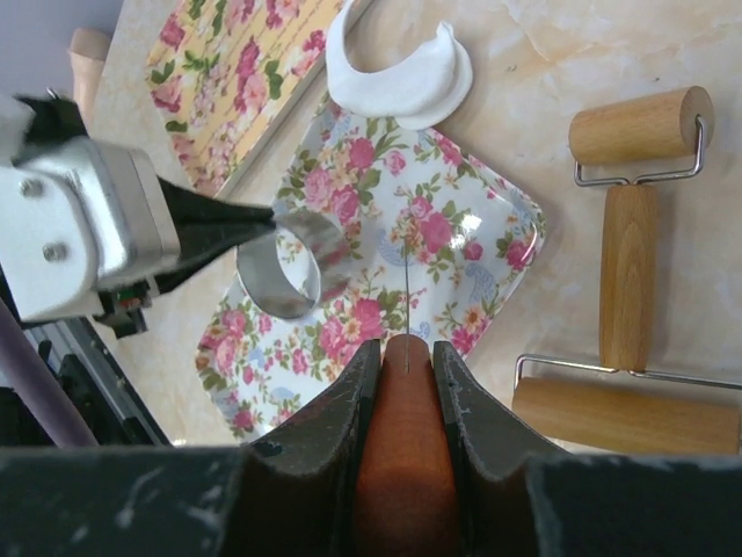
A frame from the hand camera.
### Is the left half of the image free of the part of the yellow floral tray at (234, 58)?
No

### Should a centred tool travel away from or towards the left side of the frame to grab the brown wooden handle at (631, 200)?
Away from

